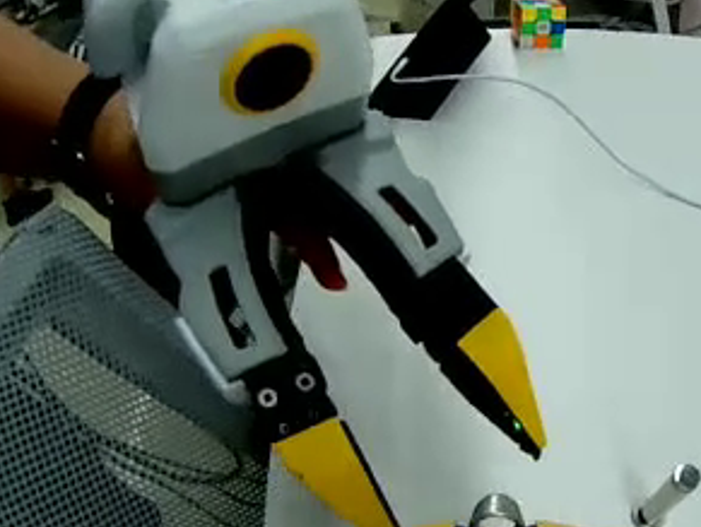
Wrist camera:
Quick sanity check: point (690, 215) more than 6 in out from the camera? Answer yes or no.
yes
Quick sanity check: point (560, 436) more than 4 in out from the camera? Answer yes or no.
yes
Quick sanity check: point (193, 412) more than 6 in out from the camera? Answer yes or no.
yes
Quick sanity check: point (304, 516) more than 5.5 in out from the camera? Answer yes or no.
yes
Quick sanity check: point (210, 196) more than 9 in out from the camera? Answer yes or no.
no
